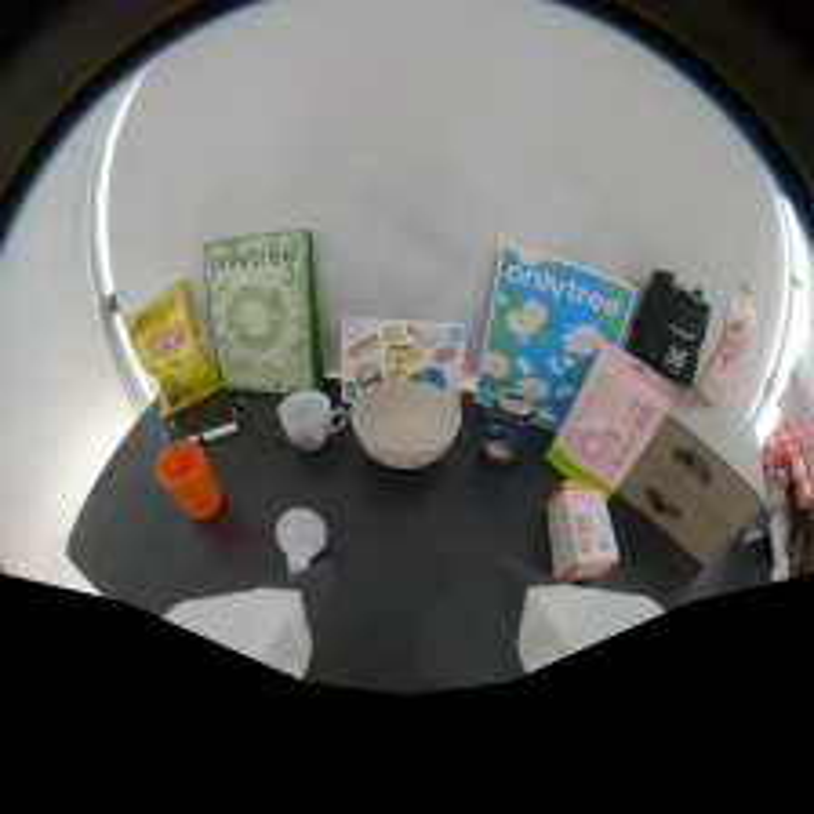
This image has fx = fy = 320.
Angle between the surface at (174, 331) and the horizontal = 60 degrees
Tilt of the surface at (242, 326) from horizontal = 83 degrees
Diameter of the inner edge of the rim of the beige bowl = 14.0 centimetres
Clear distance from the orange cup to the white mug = 11.4 centimetres
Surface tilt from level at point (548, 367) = 89 degrees
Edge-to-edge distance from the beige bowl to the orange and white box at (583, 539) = 14.6 centimetres
